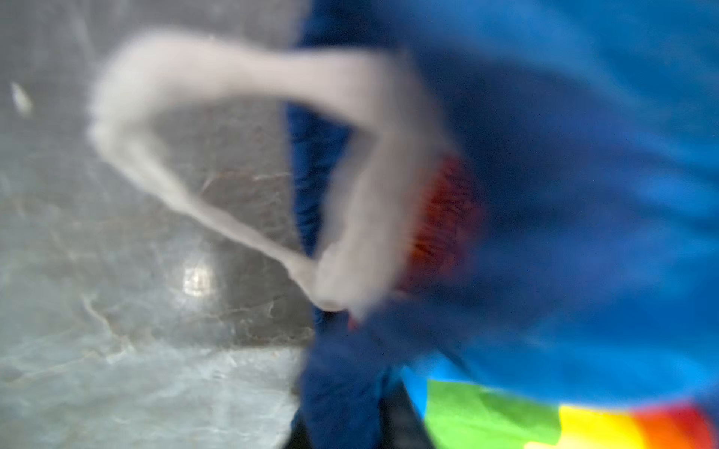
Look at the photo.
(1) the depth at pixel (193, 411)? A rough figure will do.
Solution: 9 cm
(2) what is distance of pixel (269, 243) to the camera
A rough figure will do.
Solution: 8 cm
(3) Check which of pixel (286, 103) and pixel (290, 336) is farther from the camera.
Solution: Pixel (290, 336)
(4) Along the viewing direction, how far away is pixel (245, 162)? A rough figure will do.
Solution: 7 cm
